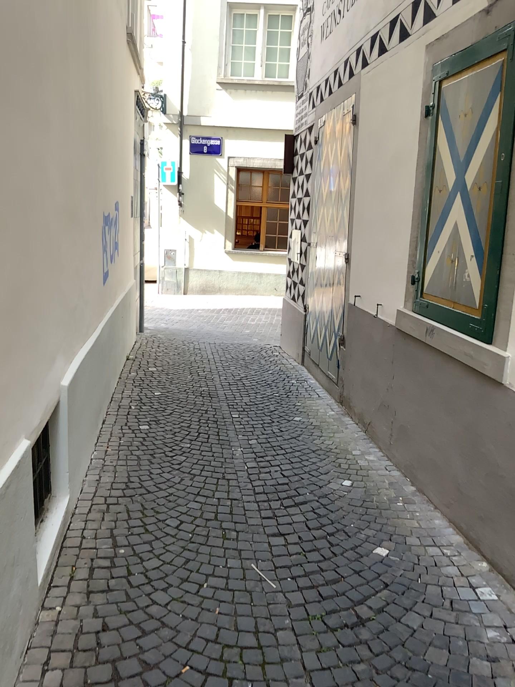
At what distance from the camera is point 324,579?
105 inches

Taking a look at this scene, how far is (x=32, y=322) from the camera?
2.19 m

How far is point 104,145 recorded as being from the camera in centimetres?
446

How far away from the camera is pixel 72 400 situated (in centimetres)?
306

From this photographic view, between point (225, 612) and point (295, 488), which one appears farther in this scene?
point (295, 488)

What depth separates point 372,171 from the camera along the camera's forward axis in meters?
4.38

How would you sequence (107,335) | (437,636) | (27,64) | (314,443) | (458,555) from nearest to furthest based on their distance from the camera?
(27,64), (437,636), (458,555), (314,443), (107,335)

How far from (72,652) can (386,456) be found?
2.61 m

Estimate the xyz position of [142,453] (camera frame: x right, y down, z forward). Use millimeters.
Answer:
(-791, 813, 3945)

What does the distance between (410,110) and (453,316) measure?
1.46 m

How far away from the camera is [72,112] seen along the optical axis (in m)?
3.01

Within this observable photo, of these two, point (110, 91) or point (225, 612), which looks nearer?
point (225, 612)

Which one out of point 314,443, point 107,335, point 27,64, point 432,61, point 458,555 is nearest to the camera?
point 27,64

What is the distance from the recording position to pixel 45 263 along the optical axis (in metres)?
2.42

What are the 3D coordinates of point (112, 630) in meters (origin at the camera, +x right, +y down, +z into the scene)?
(-0.56, 1.14, 2.21)

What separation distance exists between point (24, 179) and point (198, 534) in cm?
193

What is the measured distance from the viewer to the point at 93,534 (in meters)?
2.87

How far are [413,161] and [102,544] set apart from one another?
2.95 meters

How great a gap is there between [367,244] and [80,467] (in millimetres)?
2657

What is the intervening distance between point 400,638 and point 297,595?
47cm

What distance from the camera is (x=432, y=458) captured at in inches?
134

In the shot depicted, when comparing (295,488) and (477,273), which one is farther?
(295,488)

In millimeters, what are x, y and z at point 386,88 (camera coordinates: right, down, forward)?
(934, -1780, 4105)
